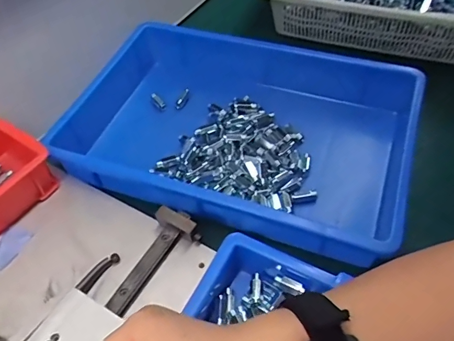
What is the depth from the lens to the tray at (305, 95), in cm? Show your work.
Edges: (43, 138), (407, 203)
Actual span parallel to the image plane ≈ 42.7 cm
Apparent span = √((407 − 43)² + (203 − 138)²) = 370 px
Focal length ≈ 420 px
Distance = focal length × actual span / apparent span = 420 × 42.7 / 370 = 48.5 cm
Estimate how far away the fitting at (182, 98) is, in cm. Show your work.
Edges: (189, 90), (175, 108)
Actual span parallel to the image plane ≈ 3.0 cm
Apparent span = √((189 − 175)² + (108 − 90)²) = 23 px
Distance = focal length × actual span / apparent span = 420 × 3.0 / 23 = 54.8 cm
